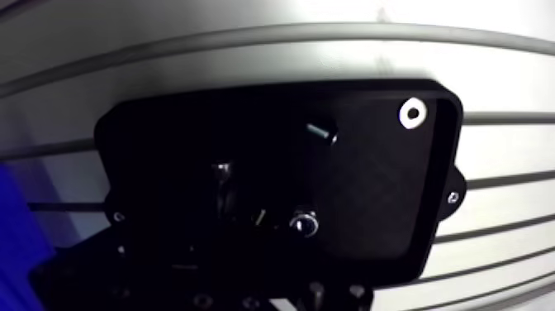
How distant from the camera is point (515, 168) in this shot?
182 mm

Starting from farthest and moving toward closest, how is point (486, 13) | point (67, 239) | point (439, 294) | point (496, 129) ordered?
1. point (439, 294)
2. point (67, 239)
3. point (496, 129)
4. point (486, 13)

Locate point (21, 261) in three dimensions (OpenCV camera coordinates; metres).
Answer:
(-0.204, 0.079, 0.185)

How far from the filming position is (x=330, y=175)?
182mm

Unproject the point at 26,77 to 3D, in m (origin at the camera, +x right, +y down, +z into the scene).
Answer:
(-0.165, -0.058, 0.156)

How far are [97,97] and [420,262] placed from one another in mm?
238

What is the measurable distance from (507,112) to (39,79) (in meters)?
0.31

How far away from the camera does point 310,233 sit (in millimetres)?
188

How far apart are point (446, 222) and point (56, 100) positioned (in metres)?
0.28

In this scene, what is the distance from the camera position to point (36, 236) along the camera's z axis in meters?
0.21

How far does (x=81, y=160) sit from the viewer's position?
18.4 cm

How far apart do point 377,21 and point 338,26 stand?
0.79 inches

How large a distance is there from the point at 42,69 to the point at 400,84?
209 millimetres

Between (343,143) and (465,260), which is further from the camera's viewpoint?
(465,260)

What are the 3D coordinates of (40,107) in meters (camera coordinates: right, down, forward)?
(-0.154, -0.037, 0.164)

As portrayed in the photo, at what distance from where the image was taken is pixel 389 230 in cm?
20.3

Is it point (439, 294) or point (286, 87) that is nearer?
point (286, 87)

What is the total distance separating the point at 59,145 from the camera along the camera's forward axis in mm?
182

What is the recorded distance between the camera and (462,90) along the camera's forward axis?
0.513ft

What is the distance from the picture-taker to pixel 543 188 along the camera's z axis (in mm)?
191

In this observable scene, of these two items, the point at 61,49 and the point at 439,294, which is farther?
the point at 439,294

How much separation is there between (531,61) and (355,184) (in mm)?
143

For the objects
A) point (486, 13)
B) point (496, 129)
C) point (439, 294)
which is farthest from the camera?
point (439, 294)
